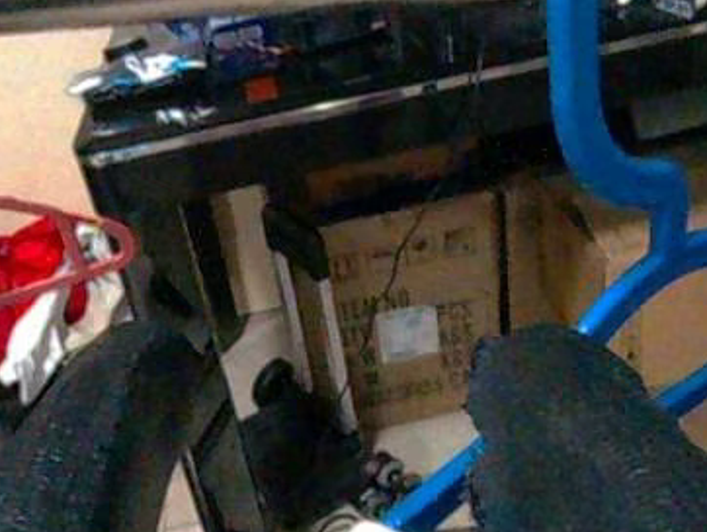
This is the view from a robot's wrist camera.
(1) Which is nearer in depth, the spot at (461, 53) or the spot at (360, 409)?
Solution: the spot at (461, 53)
(2) I need the depth offset of the spot at (323, 288) relative to the spot at (588, 347), please. I need it in millimetres. A rough figure will do.
Solution: ~1044 mm
(3) please estimate depth for the spot at (124, 306)
I need it in millimetres. A rough figure will do.
Solution: ~1400 mm
